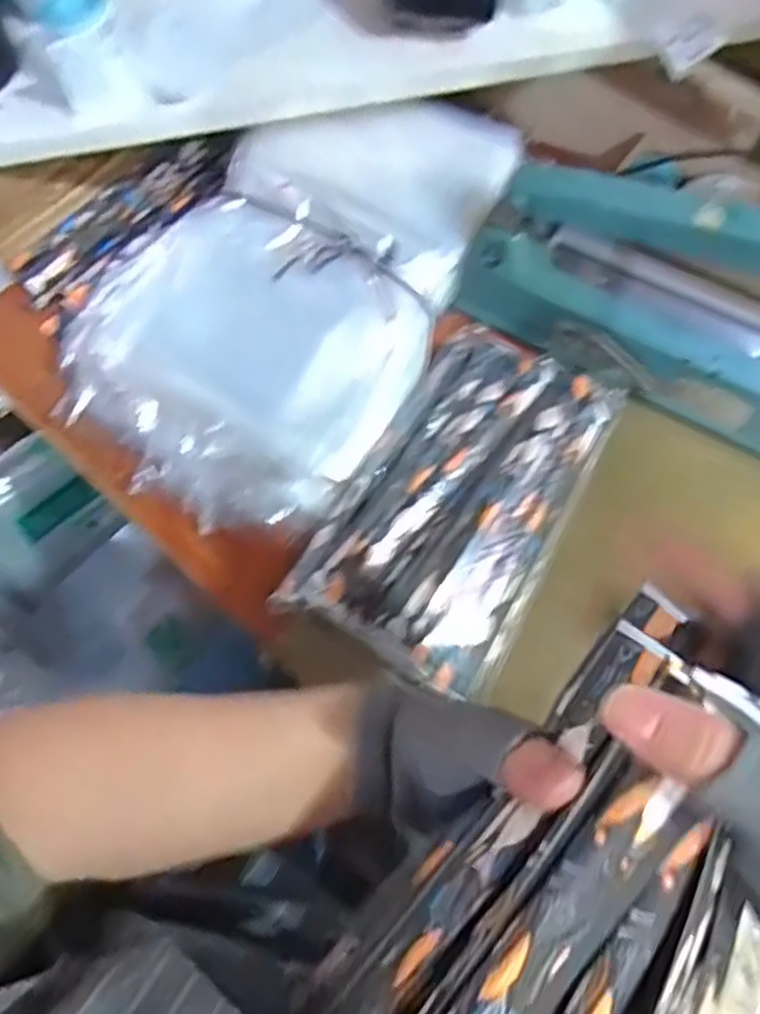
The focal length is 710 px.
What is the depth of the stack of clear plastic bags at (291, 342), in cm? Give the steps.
Edges: (510, 126), (203, 526)
Real size ≈ 39.0 cm
Size in the image = √((510 − 203)² + (526 − 126)²) = 504 px
Distance from the camera = focal length × real size / size in the image = 710 × 39.0 / 504 = 54.9 cm
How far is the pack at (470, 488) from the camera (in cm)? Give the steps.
Edges: (556, 359), (381, 665)
Real size ≈ 24.4 cm
Size in the image = √((556 − 381)² + (665 − 359)²) = 353 px
Distance from the camera = focal length × real size / size in the image = 710 × 24.4 / 353 = 49.1 cm
